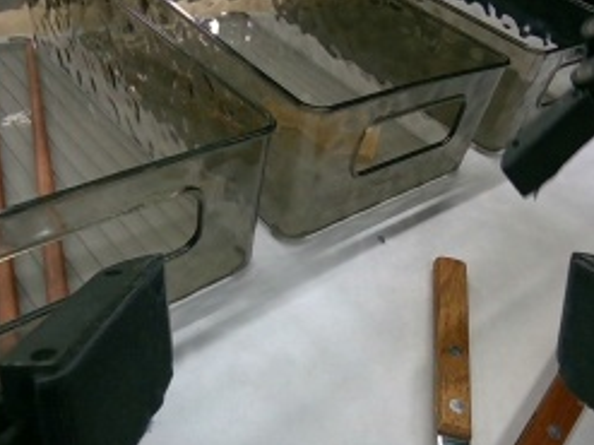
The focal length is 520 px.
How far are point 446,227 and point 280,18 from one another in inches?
9.77

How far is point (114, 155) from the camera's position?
28.9 cm

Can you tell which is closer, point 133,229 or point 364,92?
point 133,229

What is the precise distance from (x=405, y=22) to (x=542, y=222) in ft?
0.510

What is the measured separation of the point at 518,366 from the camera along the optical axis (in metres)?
0.225

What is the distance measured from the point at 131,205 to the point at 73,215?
0.018 meters

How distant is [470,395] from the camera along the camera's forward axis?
0.197 meters

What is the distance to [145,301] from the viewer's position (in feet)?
0.277

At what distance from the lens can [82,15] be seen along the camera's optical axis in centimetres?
30.1

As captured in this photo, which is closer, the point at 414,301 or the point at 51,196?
the point at 51,196

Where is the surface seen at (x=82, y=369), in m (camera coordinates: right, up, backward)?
(-0.026, -0.018, -0.065)

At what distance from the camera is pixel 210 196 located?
194mm

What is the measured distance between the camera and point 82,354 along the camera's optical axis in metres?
0.065

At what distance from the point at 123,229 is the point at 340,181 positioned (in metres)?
0.105

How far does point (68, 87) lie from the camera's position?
33.4cm

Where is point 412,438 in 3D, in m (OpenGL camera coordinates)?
(0.044, -0.082, -0.192)

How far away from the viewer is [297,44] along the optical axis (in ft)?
1.421

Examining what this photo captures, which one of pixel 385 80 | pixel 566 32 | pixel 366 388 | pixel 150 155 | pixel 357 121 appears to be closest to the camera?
pixel 366 388

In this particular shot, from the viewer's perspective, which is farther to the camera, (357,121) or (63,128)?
(63,128)

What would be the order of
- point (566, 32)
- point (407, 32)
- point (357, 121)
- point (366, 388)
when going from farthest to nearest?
point (566, 32), point (407, 32), point (357, 121), point (366, 388)

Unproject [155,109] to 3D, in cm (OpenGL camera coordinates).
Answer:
(-7.1, 5.7, -27.0)

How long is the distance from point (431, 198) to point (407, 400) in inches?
5.64

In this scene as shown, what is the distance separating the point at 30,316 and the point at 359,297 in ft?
0.446
